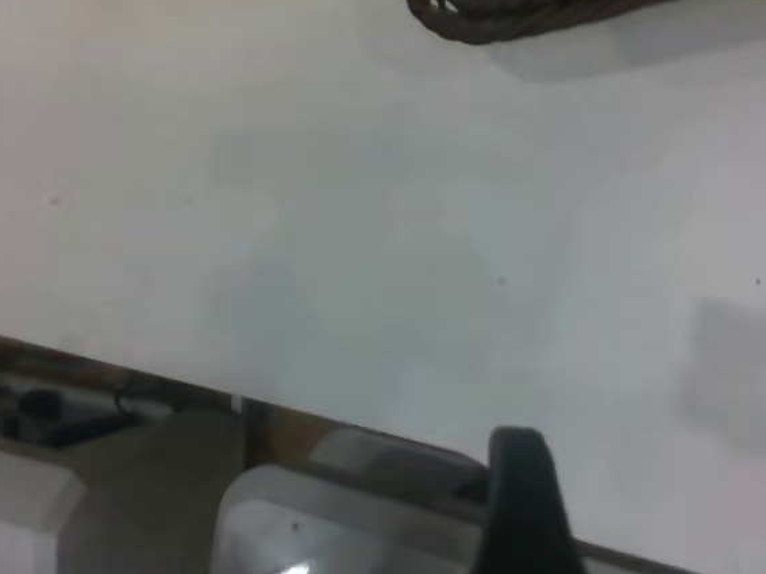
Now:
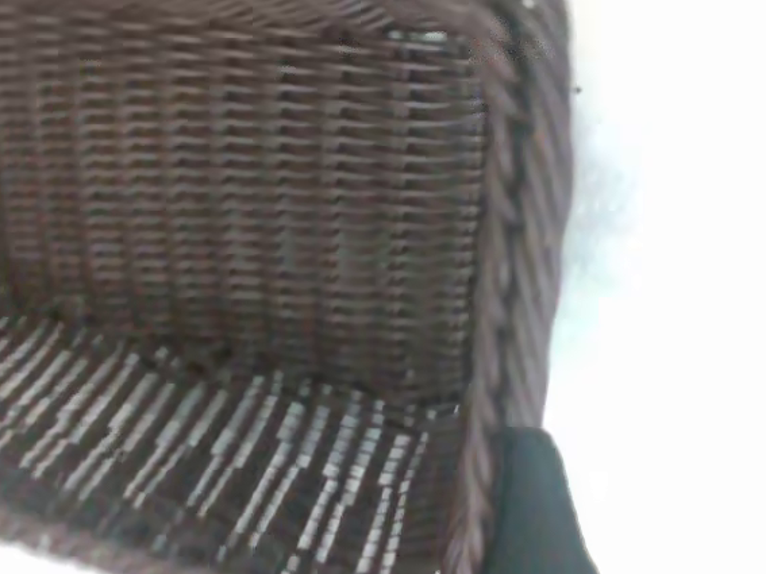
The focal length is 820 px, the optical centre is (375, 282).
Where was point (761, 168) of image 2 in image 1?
out of view
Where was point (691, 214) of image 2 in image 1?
out of view
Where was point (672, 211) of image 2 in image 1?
out of view
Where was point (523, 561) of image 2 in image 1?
on the gripper
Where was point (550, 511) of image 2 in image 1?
on the gripper
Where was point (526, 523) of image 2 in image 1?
on the gripper
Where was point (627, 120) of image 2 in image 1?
out of view
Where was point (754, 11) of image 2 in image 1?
out of view
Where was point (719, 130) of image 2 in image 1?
out of view
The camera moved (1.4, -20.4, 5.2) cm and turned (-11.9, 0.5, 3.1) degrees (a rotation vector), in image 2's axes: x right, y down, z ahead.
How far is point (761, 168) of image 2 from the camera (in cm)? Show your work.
Same point in image 1: out of view, so can't triangulate
Depth ≈ 24.6 cm
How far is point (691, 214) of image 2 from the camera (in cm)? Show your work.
Same point in image 1: out of view, so can't triangulate
Depth ≈ 25.8 cm
